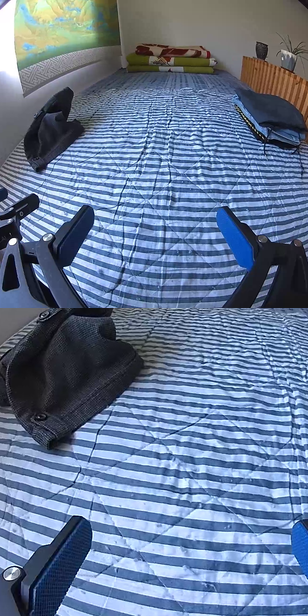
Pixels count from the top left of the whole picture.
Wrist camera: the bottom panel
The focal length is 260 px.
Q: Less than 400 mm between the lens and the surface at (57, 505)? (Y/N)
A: Y
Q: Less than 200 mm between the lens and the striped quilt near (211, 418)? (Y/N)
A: N
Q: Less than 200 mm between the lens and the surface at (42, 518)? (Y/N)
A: N
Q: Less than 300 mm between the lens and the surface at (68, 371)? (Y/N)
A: N
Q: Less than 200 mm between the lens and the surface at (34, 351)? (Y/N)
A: N
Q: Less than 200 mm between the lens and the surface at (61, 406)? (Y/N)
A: N
